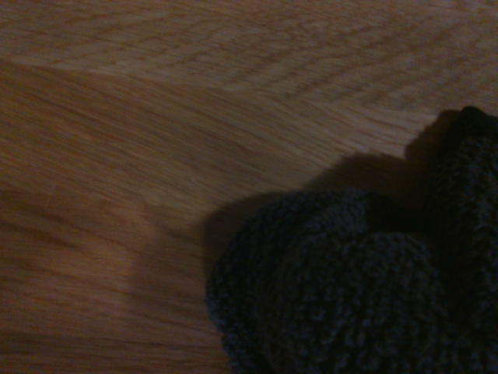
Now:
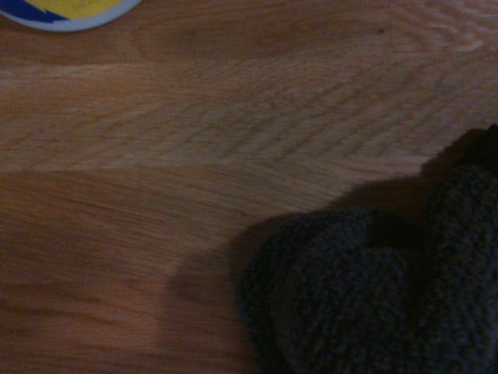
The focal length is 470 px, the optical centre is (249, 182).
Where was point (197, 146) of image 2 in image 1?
[201, 67]
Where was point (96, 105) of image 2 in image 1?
[93, 2]
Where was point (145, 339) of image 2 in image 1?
[109, 270]
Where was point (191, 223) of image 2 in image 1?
[182, 149]
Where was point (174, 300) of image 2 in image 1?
[150, 231]
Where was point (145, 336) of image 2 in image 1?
[110, 268]
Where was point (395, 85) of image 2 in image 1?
[427, 38]
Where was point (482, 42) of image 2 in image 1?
out of view
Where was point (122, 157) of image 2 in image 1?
[115, 63]
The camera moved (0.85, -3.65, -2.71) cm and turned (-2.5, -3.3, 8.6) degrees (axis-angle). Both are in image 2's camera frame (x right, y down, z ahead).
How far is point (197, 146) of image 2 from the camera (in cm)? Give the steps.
Match in image 1: (201, 67)
Lens distortion: small
With the camera's turn undone = (201, 67) rotated by (2.5, 3.3, -8.6) degrees = (209, 52)
Shift in y = 52 - 146 = -94 px
Pixels from centre = 52 - 182 = -130 px
Depth = (focal length * move down - pixels from centre * move ahead) / shift = (470 * (-3.65) - (-130) * (-2.71)) / (-94) = (-1715.5 - 352.3) / (-94) = -2067.8 / (-94) = 22.0 cm
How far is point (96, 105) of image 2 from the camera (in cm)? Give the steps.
Match in image 1: (93, 2)
Lens distortion: small
With the camera's turn undone = (93, 2) rotated by (2.5, 3.3, -8.6) degrees = (94, 5)
Shift in y = 5 - 105 = -100 px
Pixels from centre = 5 - 182 = -177 px
Depth = (focal length * move down - pixels from centre * move ahead) / shift = (470 * (-3.65) - (-177) * (-2.71)) / (-100) = (-1715.5 - 479.67) / (-100) = -2195.17 / (-100) = 22.0 cm
